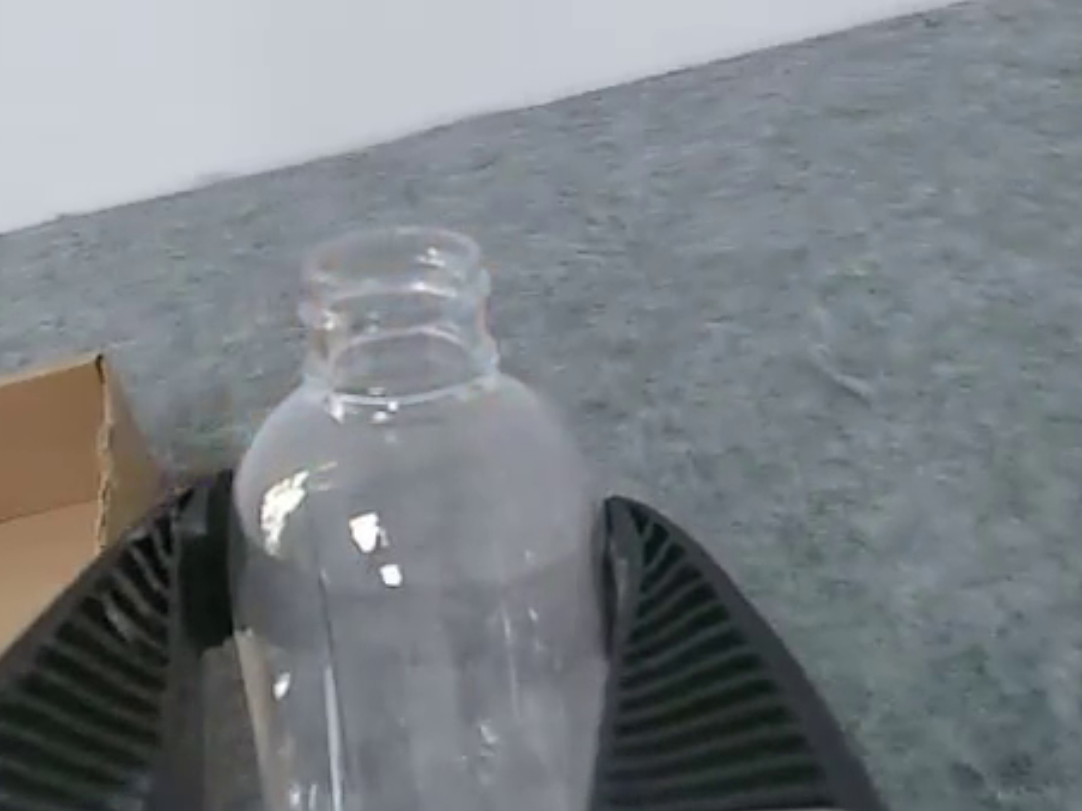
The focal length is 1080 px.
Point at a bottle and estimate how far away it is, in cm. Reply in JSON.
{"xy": [420, 637], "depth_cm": 11.6}
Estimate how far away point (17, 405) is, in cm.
31.4
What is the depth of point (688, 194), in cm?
40.7
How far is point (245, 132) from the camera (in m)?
0.472
